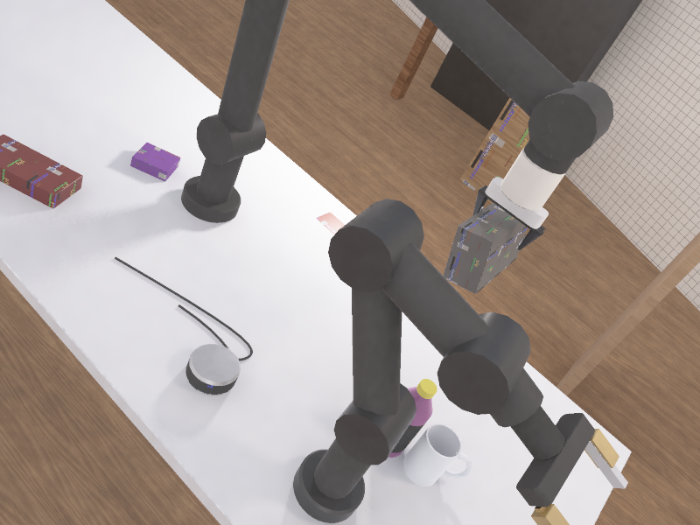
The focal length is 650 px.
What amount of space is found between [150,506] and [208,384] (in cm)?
70.9

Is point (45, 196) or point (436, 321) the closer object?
point (436, 321)

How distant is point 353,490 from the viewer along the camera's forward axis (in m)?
0.99

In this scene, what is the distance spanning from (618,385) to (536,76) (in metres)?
2.06

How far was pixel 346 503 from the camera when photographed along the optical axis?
38.09 inches

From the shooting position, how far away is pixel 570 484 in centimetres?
121.9

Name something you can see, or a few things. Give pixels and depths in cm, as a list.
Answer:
- box [155,161]: 139.7 cm
- mug [431,463]: 104.6 cm

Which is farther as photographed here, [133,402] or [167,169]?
[167,169]

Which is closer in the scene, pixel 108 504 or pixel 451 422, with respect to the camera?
pixel 451 422

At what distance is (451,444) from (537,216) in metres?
0.41

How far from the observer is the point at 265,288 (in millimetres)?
1284

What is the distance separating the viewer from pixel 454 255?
1.02 metres

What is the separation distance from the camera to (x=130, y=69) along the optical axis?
1677 mm

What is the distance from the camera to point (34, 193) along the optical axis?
121.0cm

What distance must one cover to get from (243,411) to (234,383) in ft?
0.16

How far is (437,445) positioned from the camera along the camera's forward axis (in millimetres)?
1110

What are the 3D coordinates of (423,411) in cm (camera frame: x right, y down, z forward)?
(11.8, 23.8, 103.5)

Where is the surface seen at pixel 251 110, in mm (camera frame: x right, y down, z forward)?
(-187, -288, 1230)
